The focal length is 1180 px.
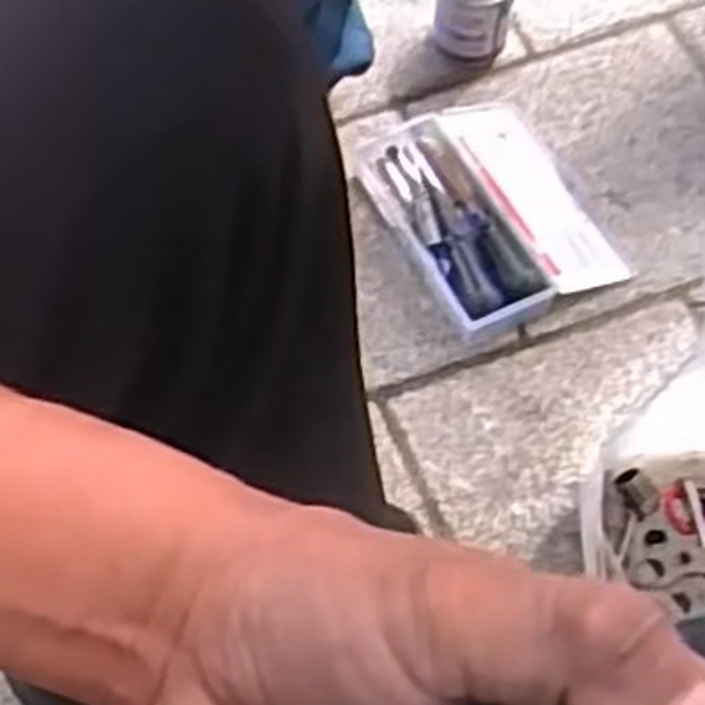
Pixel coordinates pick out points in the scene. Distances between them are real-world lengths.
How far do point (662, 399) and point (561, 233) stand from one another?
259 mm

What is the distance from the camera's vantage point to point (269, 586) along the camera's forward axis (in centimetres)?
25.1

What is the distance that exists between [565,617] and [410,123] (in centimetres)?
79.4

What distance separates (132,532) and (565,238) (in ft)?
2.35

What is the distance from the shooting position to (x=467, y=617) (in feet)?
0.75

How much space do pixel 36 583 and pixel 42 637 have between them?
14mm

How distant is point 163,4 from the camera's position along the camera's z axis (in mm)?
356

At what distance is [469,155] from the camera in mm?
966

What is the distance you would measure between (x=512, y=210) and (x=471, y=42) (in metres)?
0.16

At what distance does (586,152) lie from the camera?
3.255ft

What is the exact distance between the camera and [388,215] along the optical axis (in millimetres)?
944

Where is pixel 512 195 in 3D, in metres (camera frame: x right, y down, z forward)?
(0.126, -0.124, 0.964)

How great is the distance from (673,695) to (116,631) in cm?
12.9

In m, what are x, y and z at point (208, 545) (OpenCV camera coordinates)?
(-0.033, 0.044, 0.264)

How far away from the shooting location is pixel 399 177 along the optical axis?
957 mm

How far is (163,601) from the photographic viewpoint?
266mm

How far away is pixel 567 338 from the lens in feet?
2.97

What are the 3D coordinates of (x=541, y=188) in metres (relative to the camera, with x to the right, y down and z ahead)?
(0.150, -0.130, 0.968)
